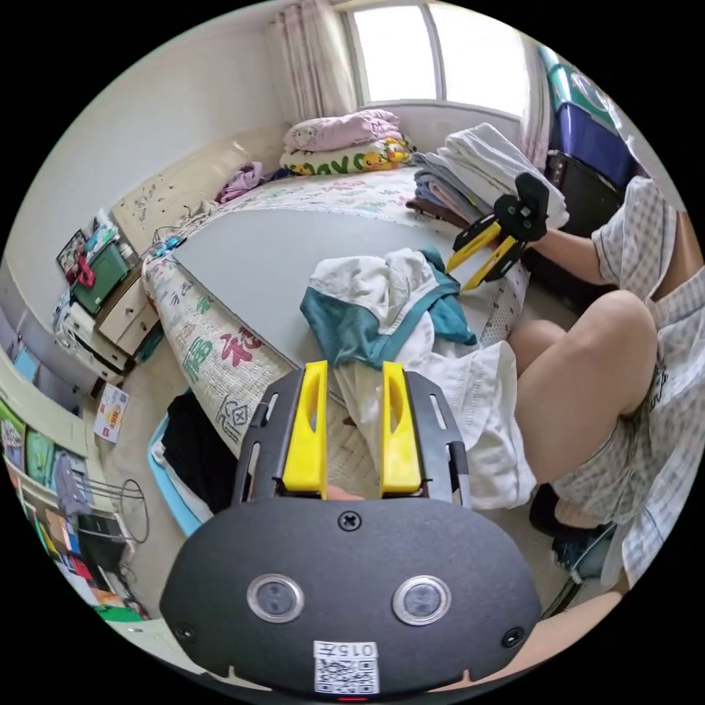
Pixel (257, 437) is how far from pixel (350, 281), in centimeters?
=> Between pixel (350, 281) and pixel (257, 437), the distance is 23.3 centimeters.
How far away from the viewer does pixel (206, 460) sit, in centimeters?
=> In camera coordinates, pixel (206, 460) has a depth of 40.1 centimeters.
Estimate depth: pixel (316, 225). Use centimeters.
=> Pixel (316, 225) lies at roughly 52.2 centimeters from the camera.
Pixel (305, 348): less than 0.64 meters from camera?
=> Yes
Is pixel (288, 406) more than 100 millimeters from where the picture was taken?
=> No
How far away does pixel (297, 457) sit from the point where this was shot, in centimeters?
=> The distance between the lens and pixel (297, 457) is 6.7 centimeters.
